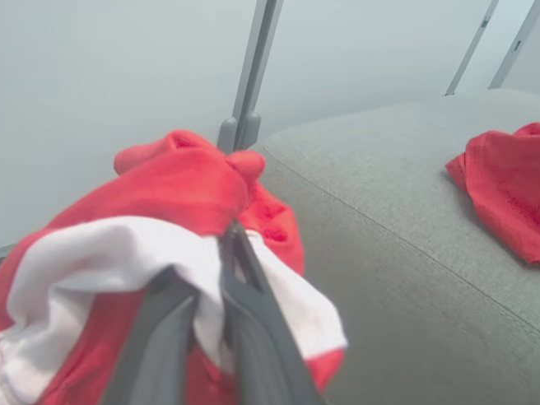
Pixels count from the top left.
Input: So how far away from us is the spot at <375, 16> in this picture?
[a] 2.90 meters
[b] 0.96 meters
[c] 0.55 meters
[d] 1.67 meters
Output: [b] 0.96 meters
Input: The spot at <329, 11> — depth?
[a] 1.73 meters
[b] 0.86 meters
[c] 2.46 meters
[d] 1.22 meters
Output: [b] 0.86 meters
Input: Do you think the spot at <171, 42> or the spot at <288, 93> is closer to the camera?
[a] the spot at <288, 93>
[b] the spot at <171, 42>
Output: [b] the spot at <171, 42>
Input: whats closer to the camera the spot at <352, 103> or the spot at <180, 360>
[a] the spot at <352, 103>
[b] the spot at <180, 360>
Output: [b] the spot at <180, 360>
